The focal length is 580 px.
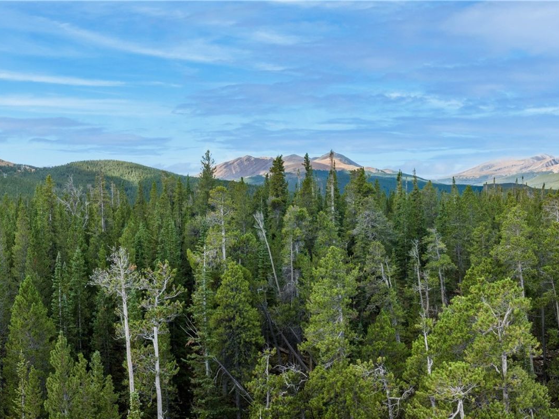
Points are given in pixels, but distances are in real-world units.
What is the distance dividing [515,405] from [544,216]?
192ft

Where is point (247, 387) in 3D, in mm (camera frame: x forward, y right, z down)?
(38035, -2186, 11711)

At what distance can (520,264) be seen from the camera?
4929 cm

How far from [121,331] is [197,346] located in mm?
5533

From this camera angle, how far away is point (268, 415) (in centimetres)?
3509

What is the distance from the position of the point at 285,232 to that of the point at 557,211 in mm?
39441

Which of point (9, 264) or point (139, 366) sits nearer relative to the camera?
point (139, 366)

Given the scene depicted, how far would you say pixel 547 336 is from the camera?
2278 inches

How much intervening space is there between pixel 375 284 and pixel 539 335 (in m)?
19.8

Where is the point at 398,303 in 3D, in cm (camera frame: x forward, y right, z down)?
(5180, 1019, 819)

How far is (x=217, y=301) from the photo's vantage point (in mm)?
41037

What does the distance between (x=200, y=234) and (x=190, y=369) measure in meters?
16.7

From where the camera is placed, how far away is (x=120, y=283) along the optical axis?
34.9 m

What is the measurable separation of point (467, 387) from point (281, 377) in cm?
1102

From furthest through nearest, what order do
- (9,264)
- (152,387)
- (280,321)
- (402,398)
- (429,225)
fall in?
(429,225), (9,264), (280,321), (152,387), (402,398)

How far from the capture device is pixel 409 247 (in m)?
72.8

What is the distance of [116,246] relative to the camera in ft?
208

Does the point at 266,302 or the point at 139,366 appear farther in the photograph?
the point at 266,302

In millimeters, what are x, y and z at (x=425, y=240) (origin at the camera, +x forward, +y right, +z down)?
(56388, 13574, 2945)

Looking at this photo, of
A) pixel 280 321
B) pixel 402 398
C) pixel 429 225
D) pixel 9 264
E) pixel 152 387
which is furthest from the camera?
pixel 429 225

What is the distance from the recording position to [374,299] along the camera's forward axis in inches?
1935

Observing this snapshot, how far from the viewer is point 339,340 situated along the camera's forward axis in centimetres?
3923

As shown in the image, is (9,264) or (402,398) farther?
(9,264)
